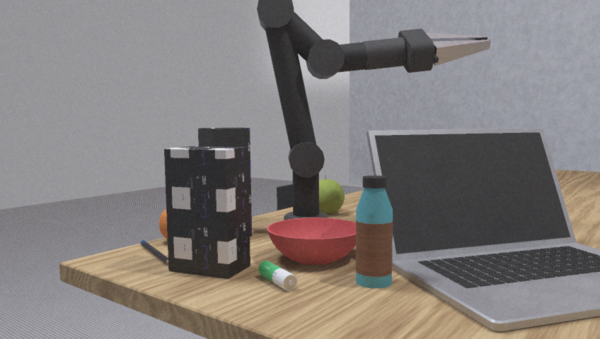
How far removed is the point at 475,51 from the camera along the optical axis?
2.864ft

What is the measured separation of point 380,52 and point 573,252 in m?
0.44

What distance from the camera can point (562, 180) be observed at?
163.0 centimetres

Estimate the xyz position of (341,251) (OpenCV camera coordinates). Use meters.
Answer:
(0.059, 0.116, 0.680)

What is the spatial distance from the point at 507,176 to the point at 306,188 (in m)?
0.34

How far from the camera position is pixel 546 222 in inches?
30.21

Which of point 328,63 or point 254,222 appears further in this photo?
point 254,222

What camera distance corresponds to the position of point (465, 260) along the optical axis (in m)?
0.68

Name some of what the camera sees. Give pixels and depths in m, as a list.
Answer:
- box (207,210): 0.644 m
- pencil (155,251): 0.752 m
- laptop (486,225): 0.736 m
- bottle (373,234): 0.596 m

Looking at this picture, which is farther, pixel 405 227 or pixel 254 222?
pixel 254 222

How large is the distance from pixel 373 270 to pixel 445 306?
0.10 meters

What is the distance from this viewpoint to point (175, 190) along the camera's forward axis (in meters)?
0.66

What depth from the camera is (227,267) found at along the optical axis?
2.105ft

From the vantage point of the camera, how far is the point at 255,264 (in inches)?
27.88

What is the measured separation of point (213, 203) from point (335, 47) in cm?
37.1

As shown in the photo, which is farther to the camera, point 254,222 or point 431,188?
point 254,222

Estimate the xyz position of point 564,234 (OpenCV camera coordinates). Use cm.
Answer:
(42.2, 10.5, 76.8)

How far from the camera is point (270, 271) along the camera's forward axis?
62.2 centimetres
